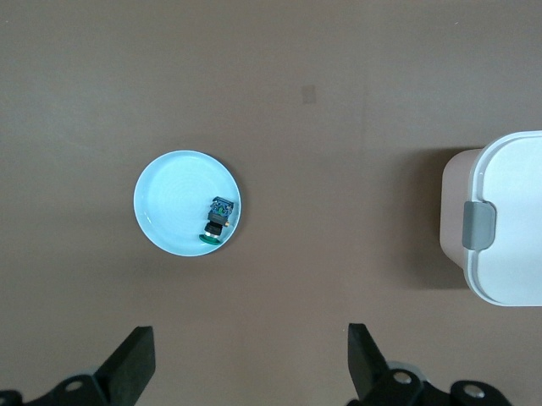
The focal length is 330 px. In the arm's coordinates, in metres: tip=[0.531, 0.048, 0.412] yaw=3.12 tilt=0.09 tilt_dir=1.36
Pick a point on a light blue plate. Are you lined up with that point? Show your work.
Light blue plate: at (179, 183)
Going straight down, the gripper lands at: (271, 200)
Gap right in the picture ≈ -0.159 m
Gap up in the picture ≈ 0.032 m
Picture right, in the arm's axes = (cos(yaw), sin(yaw)) = (cos(3.12), sin(3.12)) = (-1.000, 0.022)
Picture up, in the arm's axes = (-sin(yaw), cos(yaw)) = (-0.022, -1.000)
Move = gap right × picture right + gap up × picture up = -0.159 × (-1.000, 0.022) + 0.032 × (-0.022, -1.000) = (0.158, -0.035) m
New position = tip + move = (0.531, 0.048) + (0.158, -0.035) = (0.689, 0.013) m
Distance to move = √(0.158² + (-0.035)²) = 0.162 m
Lined up (within 0.02 m)? 0.162 ≥ 0.02, so no
